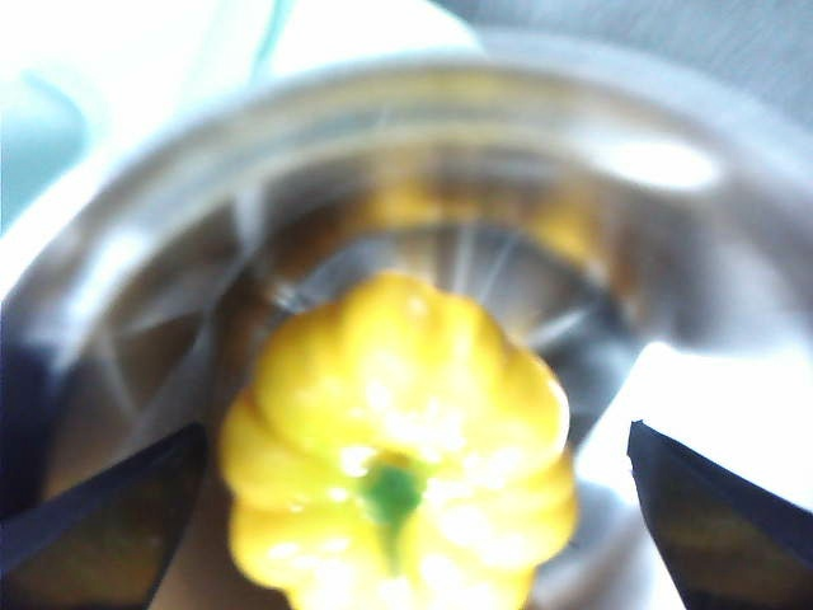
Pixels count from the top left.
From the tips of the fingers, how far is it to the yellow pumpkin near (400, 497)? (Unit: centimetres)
1.4 cm.
